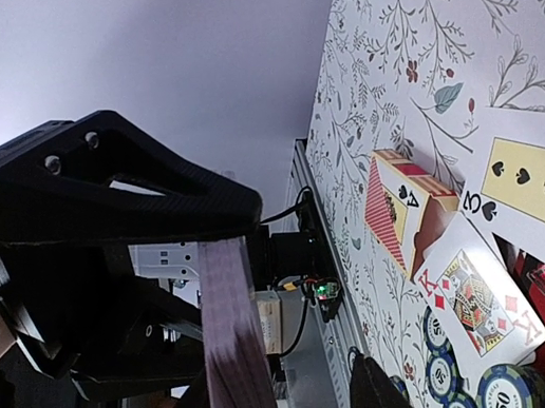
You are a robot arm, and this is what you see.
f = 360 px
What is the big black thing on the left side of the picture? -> It is part of the gripper.
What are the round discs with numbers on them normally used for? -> betting in games like poker
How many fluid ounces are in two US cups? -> There are 16 US fluid ounces in two US cups.
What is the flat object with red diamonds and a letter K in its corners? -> It is a king of diamonds playing card.
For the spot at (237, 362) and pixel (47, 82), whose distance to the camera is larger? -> Pixel (47, 82)
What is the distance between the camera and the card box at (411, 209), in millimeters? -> Approx. 218 millimeters
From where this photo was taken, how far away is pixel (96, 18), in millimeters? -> Approx. 435 millimeters
